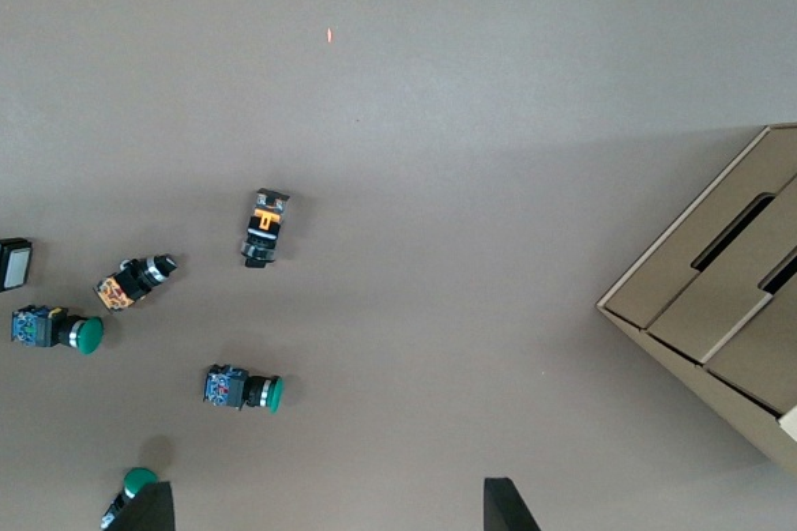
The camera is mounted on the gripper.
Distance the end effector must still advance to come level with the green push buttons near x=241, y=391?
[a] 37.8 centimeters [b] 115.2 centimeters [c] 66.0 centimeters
a

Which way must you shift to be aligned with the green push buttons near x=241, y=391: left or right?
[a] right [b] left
b

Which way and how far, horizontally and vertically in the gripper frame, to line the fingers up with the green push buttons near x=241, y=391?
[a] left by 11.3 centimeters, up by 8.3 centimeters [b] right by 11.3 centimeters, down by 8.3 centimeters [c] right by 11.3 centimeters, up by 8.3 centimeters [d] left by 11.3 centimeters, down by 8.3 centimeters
d

